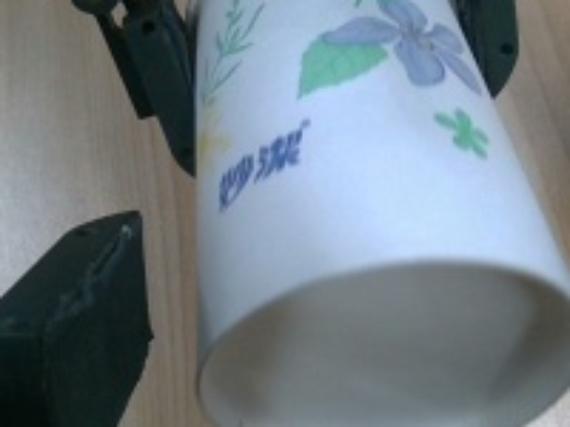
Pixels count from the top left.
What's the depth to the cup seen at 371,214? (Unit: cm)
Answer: 7.1 centimetres
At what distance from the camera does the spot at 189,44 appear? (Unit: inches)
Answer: 4.9 inches
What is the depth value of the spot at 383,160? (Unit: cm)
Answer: 7.5 centimetres
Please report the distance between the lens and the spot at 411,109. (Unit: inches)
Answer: 3.2 inches
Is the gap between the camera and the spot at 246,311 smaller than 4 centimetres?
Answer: no
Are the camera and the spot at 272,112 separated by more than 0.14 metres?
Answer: no
